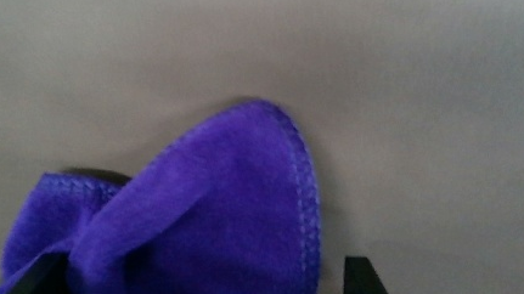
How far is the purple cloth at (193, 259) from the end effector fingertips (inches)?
Close to 1.0 inches.

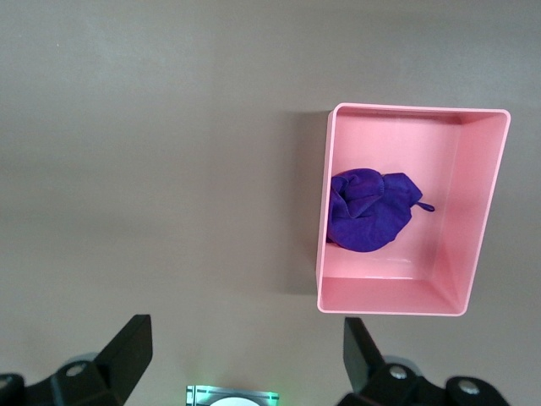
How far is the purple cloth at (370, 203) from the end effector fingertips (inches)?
Close to 15.6 inches.

